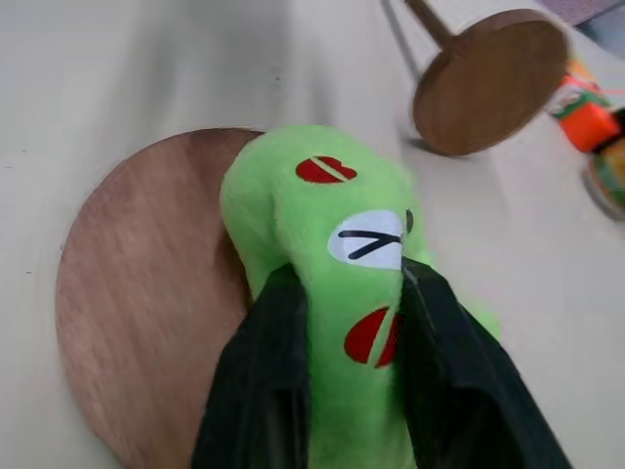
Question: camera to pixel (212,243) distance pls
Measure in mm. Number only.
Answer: 132

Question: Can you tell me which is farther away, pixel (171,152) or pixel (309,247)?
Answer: pixel (171,152)

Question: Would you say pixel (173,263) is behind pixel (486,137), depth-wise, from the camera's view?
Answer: no

